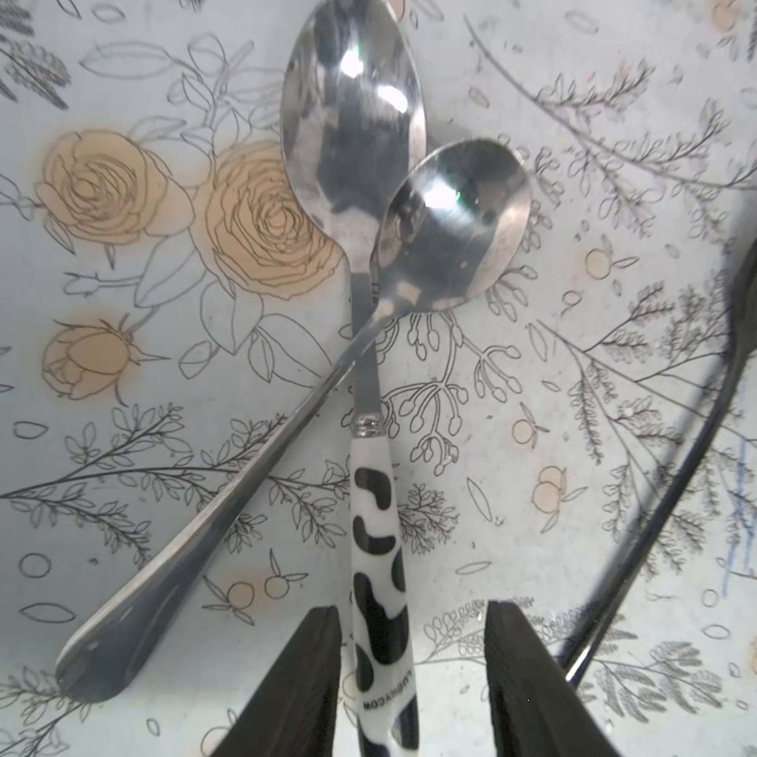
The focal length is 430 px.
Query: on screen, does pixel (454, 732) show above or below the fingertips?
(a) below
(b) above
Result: (a) below
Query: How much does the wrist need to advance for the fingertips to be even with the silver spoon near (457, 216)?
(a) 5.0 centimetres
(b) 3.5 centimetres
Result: (a) 5.0 centimetres
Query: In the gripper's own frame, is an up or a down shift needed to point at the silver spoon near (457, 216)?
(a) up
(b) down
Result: (a) up
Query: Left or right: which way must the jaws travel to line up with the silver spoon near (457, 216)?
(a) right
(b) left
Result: (a) right
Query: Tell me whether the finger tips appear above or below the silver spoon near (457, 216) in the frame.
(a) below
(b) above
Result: (a) below
